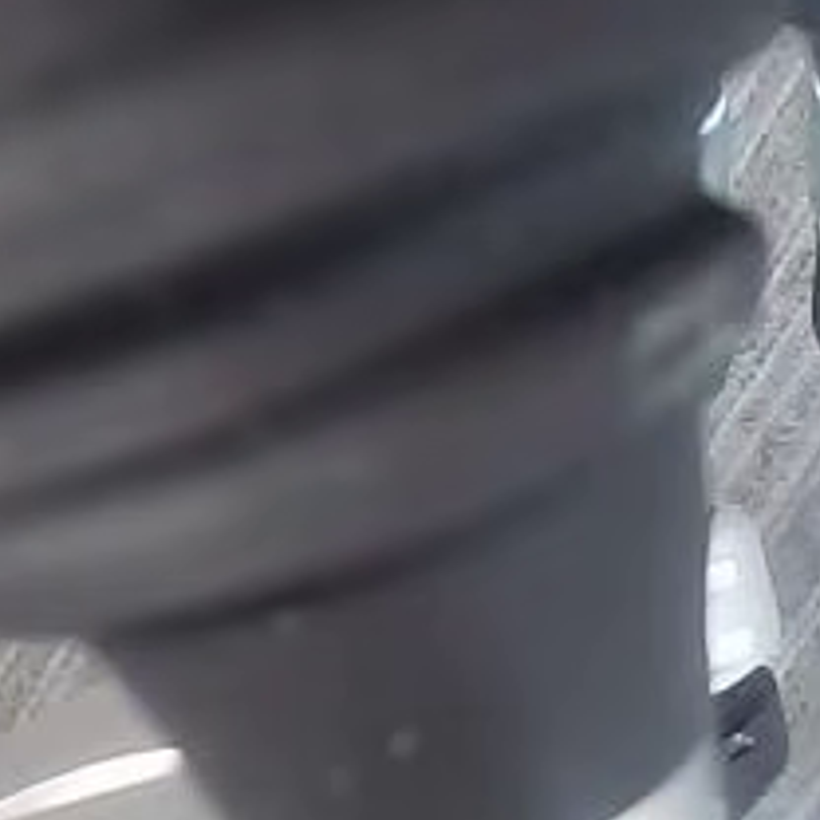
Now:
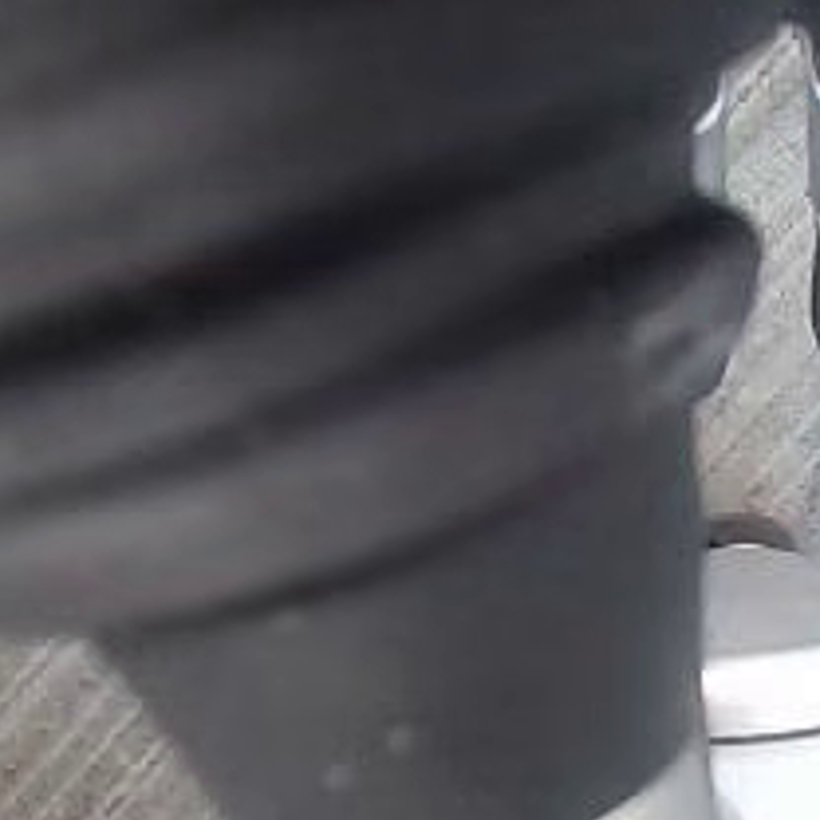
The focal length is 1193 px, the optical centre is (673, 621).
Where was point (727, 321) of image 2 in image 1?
on the gripper
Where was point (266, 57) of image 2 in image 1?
on the gripper
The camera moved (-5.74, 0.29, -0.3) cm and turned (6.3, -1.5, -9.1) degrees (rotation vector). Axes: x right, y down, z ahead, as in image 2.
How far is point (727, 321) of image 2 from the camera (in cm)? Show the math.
In image 1: it moves with the camera, so can't triangulate
Estimated depth ≈ 6.2 cm
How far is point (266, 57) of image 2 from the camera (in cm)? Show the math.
In image 1: it moves with the camera, so can't triangulate
Estimated depth ≈ 4.4 cm
